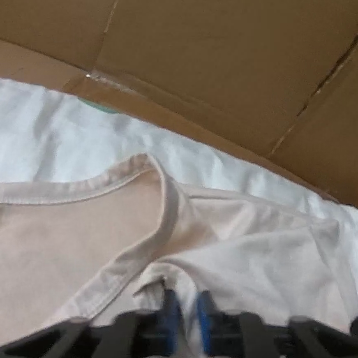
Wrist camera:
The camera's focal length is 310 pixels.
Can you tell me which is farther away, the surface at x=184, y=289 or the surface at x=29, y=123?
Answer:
surface at x=29, y=123
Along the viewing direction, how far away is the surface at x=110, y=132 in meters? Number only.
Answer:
0.231
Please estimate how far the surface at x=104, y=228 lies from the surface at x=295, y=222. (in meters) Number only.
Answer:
0.147
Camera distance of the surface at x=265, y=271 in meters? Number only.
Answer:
0.179
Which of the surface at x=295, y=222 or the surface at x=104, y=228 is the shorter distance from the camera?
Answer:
surface at x=104, y=228
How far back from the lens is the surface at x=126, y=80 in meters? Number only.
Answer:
0.312
